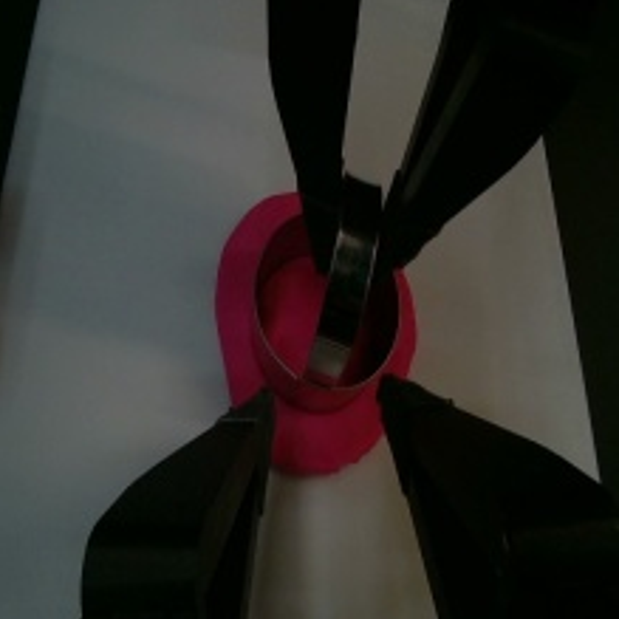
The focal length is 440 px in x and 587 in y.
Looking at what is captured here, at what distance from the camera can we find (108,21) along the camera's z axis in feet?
0.73

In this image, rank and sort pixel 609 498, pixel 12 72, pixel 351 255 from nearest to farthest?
pixel 609 498, pixel 351 255, pixel 12 72

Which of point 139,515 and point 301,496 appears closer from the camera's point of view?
point 139,515

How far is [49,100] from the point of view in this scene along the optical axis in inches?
8.00

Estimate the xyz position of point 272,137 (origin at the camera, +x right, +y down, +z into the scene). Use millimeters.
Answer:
(-19, -65, 226)

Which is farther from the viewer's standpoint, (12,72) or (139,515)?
(12,72)

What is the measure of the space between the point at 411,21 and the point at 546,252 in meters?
0.13

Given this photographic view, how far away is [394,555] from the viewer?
0.595ft

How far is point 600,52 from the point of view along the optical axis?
326mm

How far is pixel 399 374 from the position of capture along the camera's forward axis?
196 mm

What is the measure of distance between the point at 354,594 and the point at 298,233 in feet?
0.38

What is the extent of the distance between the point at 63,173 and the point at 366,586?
185 mm

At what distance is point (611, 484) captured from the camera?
0.719 feet

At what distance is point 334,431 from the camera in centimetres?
18.3

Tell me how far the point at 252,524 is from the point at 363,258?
6.3 centimetres

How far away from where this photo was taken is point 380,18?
270mm

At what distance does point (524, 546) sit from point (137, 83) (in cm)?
21.8

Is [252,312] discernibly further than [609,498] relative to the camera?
Yes

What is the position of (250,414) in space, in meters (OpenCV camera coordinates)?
(-0.016, 0.021, 0.120)

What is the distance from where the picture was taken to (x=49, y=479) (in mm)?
159

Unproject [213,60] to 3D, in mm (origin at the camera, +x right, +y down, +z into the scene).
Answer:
(-49, -96, 231)

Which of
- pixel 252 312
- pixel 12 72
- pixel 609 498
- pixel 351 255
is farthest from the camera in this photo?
pixel 12 72

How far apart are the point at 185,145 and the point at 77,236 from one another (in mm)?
58
